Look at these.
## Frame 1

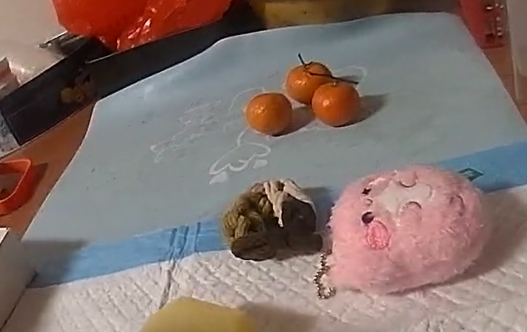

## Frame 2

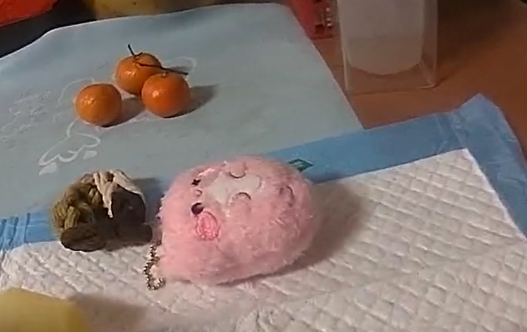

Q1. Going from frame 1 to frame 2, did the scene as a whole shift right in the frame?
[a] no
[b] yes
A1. [a]

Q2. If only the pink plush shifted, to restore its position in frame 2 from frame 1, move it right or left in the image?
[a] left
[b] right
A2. [a]

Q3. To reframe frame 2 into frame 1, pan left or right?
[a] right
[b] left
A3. [b]

